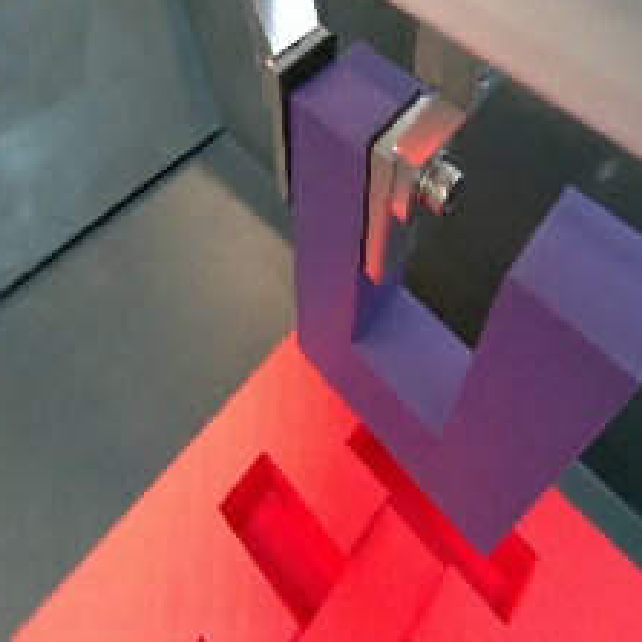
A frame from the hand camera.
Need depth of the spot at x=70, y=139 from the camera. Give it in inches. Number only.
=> 15.2
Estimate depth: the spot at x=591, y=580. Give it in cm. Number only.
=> 22.5
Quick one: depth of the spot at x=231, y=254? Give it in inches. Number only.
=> 15.3
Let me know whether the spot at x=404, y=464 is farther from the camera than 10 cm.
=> Yes
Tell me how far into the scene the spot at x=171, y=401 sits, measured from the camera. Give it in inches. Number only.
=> 12.8
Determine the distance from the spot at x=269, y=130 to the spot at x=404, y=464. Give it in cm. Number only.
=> 29.5
